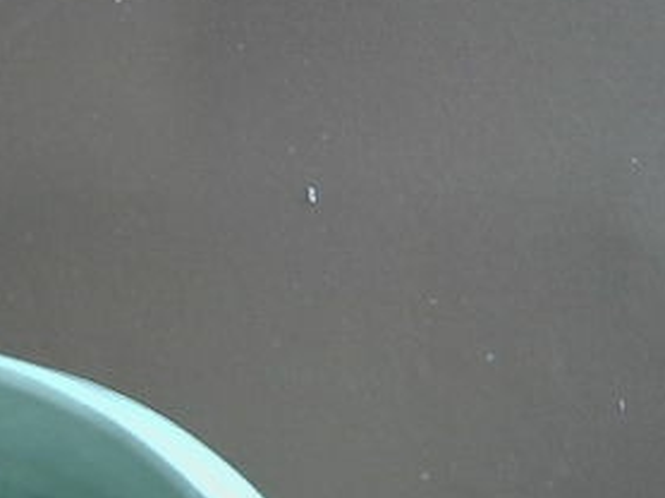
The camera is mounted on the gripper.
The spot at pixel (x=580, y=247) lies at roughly 21.4 centimetres from the camera.
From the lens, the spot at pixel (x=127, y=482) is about 19.7 centimetres away.
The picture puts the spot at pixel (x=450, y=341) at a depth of 21.5 centimetres.
